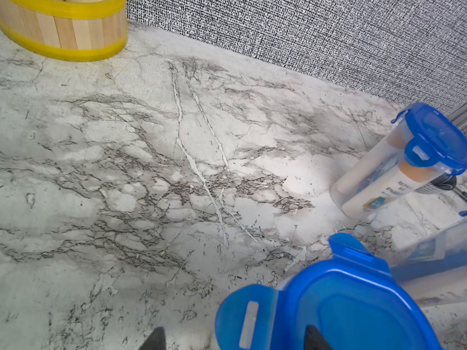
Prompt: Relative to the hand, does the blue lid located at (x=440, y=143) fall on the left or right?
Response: right

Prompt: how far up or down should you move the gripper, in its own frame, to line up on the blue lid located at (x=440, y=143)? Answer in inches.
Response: up: 1.1 inches

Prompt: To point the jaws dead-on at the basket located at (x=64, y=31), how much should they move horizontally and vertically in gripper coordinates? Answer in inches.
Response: left: 7.8 inches and up: 5.1 inches

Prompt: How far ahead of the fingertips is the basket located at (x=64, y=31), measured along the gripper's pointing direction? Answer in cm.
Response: approx. 28.1 centimetres

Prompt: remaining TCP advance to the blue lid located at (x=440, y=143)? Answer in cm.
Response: approx. 18.3 centimetres

